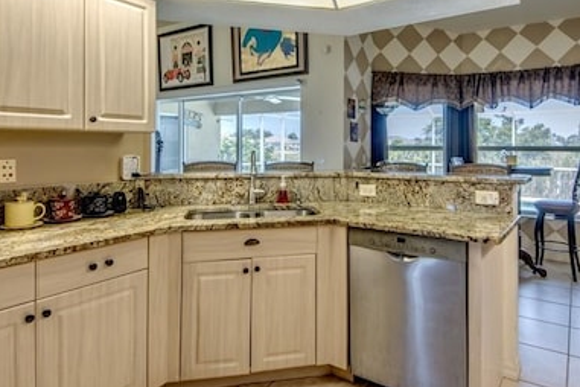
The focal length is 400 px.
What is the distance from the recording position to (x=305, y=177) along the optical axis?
2708mm

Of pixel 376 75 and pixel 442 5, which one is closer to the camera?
pixel 442 5

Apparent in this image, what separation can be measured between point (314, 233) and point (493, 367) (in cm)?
108

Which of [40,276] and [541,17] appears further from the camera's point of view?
[541,17]

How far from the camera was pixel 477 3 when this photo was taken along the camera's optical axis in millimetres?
1975

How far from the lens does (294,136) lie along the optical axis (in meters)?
4.91

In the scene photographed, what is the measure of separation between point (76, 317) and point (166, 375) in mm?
609

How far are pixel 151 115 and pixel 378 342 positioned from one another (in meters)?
1.72

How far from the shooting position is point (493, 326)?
1942mm

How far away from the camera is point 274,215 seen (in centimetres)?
227

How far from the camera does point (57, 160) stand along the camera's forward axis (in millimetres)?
2239

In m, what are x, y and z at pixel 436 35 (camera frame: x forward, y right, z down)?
(4.58, 1.81, -1.95)

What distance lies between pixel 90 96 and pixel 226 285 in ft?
3.78

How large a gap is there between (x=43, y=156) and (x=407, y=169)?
2.92 m

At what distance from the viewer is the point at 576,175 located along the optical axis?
3.89m

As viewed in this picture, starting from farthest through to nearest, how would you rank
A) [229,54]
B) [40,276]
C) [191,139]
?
[191,139]
[229,54]
[40,276]

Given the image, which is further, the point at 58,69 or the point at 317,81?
the point at 317,81

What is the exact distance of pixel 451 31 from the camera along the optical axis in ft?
15.0

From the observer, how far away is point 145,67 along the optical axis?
2222 millimetres

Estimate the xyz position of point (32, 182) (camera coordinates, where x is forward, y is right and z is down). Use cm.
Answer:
(216, -129, -8)

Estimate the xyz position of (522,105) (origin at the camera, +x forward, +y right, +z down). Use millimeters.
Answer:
(4355, 2726, -1027)

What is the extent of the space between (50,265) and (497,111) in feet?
15.3

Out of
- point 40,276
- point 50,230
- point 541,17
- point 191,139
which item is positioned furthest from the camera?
point 191,139
